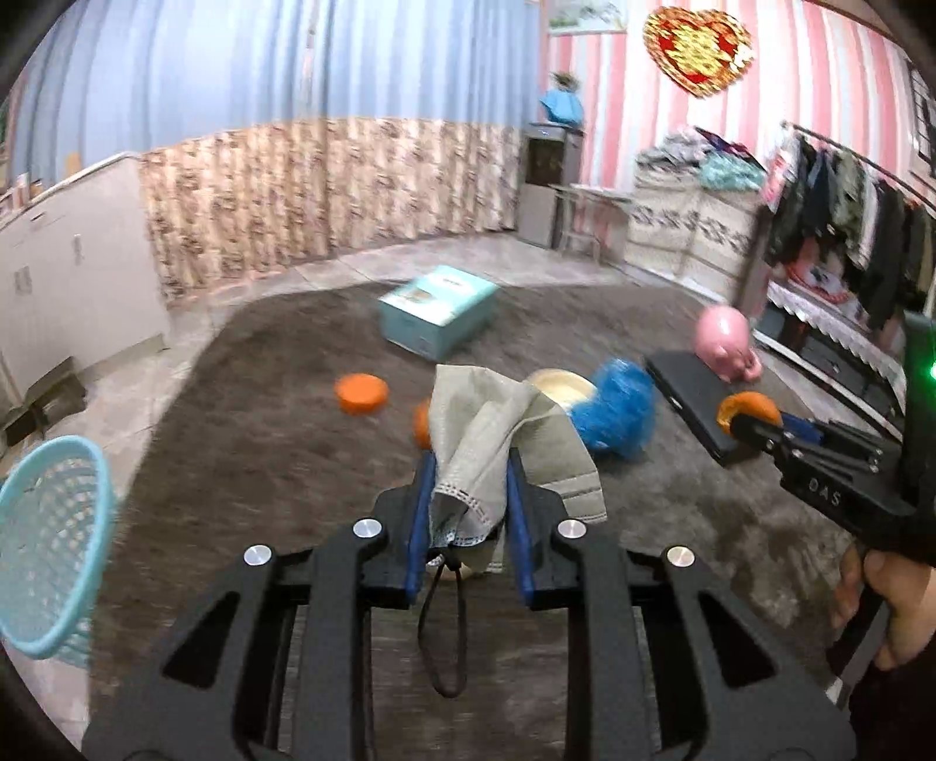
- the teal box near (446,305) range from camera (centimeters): 35.0
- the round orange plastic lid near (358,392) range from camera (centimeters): 29.0
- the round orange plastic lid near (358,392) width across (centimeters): 4.4
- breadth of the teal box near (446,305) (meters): 0.101
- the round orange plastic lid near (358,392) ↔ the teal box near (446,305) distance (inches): 4.8
